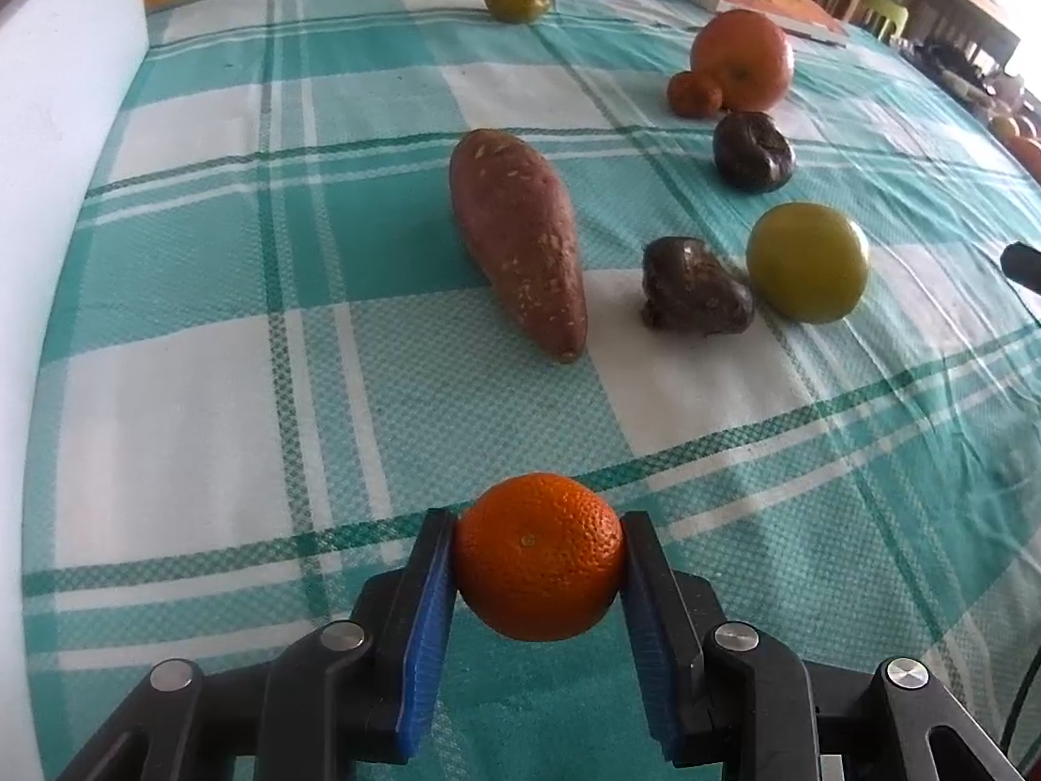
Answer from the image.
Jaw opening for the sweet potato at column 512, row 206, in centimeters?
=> I'd put it at 3.4 centimeters.
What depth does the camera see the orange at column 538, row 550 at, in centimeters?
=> Maybe 10.2 centimeters.
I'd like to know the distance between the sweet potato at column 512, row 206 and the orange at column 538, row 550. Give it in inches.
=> Straight line: 4.5 inches.
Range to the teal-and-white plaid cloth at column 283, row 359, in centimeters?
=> Close to 16.8 centimeters.
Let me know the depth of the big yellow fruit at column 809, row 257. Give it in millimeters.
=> The camera is 195 millimeters from the big yellow fruit at column 809, row 257.
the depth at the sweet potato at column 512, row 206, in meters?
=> Maybe 0.179 meters.
